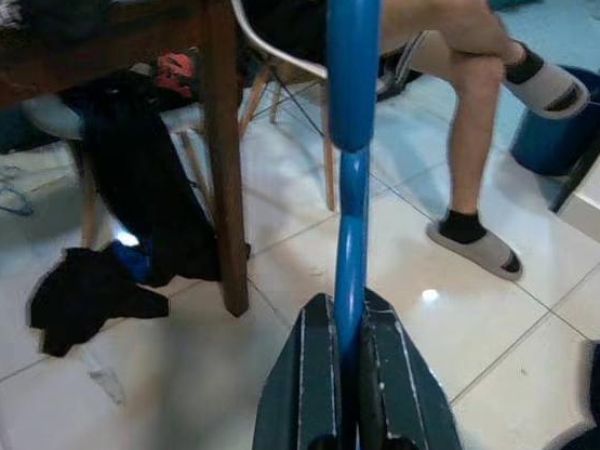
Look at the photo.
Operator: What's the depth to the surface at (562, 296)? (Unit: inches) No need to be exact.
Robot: around 42 inches
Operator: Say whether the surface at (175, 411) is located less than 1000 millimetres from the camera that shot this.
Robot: yes
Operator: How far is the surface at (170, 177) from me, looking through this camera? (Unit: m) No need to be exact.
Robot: around 0.87 metres
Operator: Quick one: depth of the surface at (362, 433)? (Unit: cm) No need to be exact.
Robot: around 7 centimetres
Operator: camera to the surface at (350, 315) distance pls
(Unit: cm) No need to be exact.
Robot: around 9 centimetres
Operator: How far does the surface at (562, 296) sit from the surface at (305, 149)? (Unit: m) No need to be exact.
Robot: around 0.84 metres
